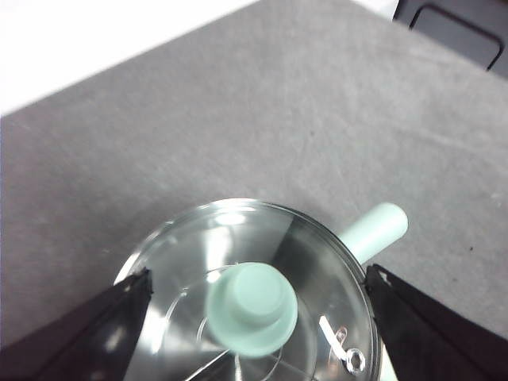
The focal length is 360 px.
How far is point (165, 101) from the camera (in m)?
0.50
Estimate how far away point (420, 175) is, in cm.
48.5
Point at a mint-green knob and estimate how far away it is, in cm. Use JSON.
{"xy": [251, 302], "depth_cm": 17.5}
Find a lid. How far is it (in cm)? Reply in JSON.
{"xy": [203, 252], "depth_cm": 24.7}
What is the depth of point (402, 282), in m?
0.11
